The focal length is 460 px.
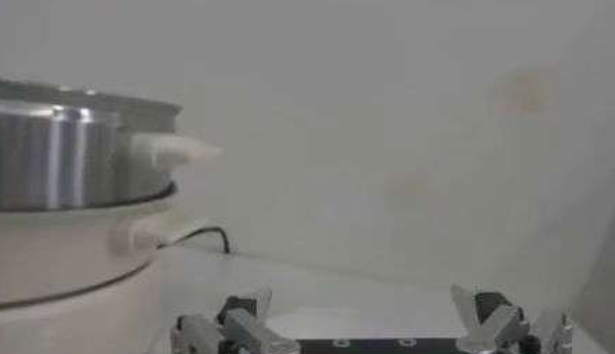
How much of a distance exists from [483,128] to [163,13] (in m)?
0.53

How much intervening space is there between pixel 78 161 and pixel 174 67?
0.48m

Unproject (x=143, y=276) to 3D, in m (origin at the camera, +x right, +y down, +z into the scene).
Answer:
(-0.129, 0.079, 0.370)

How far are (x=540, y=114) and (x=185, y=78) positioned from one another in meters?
0.55

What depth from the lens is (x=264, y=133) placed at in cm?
73.3

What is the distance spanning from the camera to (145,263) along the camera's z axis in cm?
37.2

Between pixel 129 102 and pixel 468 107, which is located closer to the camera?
pixel 129 102

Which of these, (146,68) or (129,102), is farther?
(146,68)

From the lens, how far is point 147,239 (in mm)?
321

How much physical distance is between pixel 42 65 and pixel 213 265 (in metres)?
0.43

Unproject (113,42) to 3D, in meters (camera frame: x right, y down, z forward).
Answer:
(-0.306, -0.212, 0.752)

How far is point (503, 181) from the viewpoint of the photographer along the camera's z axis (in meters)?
0.68

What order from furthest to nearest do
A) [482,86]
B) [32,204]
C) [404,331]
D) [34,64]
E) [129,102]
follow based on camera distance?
[34,64] > [482,86] > [404,331] > [129,102] > [32,204]

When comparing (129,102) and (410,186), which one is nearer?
(129,102)

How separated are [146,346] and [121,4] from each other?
1.853 ft

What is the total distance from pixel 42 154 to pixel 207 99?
0.47 m

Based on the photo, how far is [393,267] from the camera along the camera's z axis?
71.8 centimetres

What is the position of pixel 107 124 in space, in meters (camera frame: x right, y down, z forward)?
(-0.131, -0.034, 0.312)

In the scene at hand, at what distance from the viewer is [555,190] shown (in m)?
0.67

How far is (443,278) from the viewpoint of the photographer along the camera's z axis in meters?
0.71

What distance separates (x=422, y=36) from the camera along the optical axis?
0.68m

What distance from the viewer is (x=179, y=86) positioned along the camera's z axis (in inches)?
29.32

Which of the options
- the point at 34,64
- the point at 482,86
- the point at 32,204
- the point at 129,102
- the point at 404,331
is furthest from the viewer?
the point at 34,64
